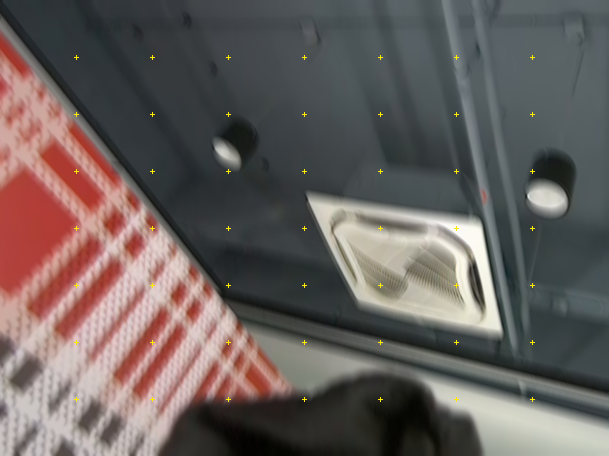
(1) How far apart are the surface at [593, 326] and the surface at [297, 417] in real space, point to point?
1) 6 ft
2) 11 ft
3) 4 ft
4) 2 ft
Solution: 2) 11 ft
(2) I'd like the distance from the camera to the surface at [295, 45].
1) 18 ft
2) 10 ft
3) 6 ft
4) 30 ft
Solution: 2) 10 ft
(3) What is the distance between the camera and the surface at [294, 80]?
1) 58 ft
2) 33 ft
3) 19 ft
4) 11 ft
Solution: 4) 11 ft
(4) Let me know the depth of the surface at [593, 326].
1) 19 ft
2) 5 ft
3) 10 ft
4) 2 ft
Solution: 3) 10 ft
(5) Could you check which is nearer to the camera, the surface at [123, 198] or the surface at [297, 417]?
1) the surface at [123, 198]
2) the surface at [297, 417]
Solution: 2) the surface at [297, 417]
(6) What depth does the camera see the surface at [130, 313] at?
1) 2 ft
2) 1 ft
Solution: 1) 2 ft
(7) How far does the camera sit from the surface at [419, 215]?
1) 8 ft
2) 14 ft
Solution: 1) 8 ft
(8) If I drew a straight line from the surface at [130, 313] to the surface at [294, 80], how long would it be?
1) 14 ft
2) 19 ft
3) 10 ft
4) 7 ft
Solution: 3) 10 ft
